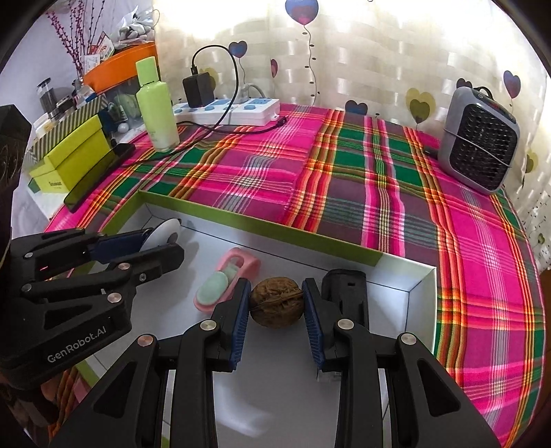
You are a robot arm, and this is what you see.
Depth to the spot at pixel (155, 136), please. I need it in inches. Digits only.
10.1

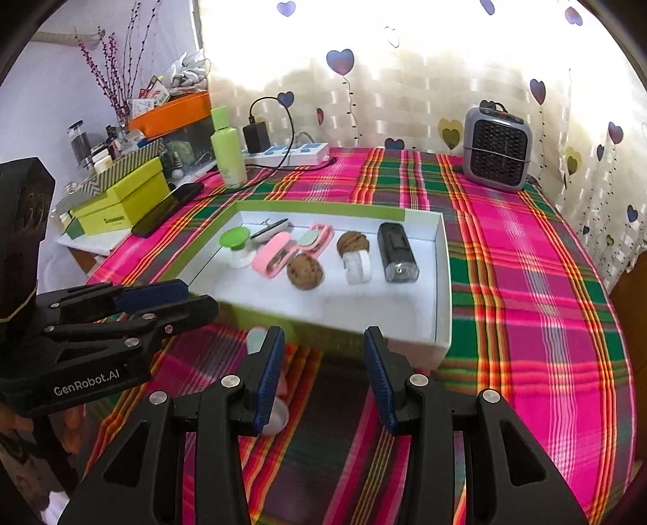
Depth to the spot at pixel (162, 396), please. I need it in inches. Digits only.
2.4

